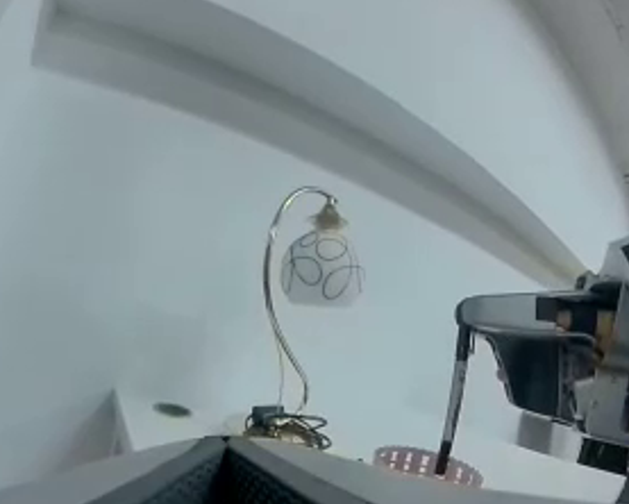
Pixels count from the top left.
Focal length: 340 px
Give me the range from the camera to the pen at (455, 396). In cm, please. 27.4 cm.
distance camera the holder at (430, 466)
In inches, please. 10.8 in.
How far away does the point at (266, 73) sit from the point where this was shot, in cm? 75.0 cm.
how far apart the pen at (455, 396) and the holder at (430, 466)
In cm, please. 6.8 cm.
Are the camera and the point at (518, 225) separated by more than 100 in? No.
